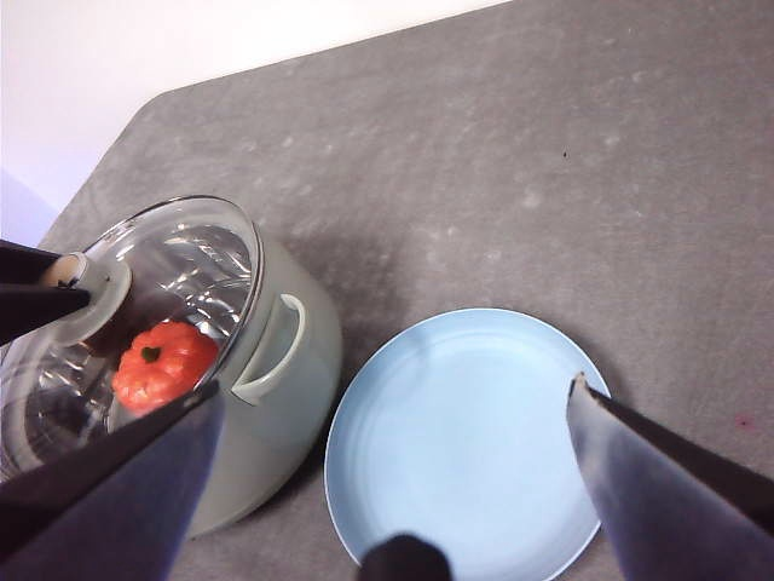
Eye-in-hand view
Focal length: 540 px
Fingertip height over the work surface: 24.3 centimeters
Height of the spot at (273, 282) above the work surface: 12.6 centimeters
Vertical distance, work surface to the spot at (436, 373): 0.0 centimeters
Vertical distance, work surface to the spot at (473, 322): 1.8 centimeters
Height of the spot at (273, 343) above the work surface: 11.3 centimeters
